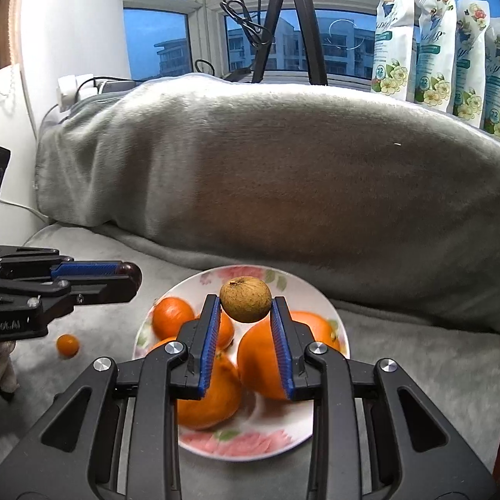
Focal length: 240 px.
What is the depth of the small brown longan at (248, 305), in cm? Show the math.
True size ≈ 2.4 cm
Endpoints: (239, 276), (253, 322)
Size in the image = √((253 − 239)² + (322 − 276)²) = 48 px
Depth = focal length × true size ÷ size in the image = 240 × 2.4 ÷ 48 = 12.0 cm
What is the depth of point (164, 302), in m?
0.182
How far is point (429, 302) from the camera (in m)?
0.176
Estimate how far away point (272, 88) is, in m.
0.149
